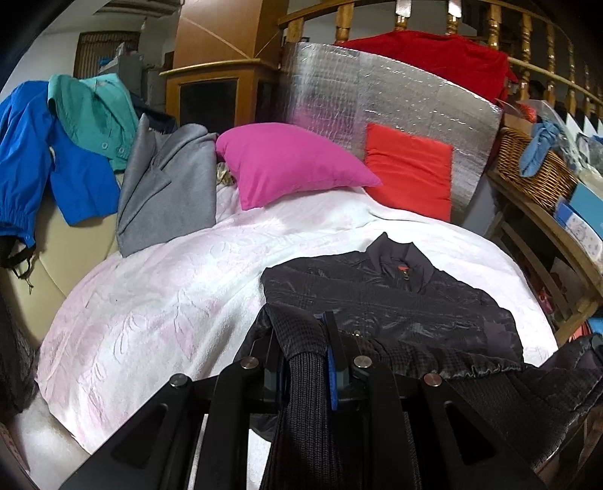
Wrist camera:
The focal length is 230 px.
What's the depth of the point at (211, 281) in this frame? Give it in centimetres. I'd say 38.0 cm.
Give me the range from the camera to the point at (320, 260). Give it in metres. 0.421 m from the camera.
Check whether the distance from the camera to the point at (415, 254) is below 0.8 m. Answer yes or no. yes
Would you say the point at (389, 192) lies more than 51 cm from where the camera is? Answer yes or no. yes
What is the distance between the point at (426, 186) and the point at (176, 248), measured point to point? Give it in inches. My estimate is 33.7 in.
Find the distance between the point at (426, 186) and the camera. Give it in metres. Estimated at 0.771 m.
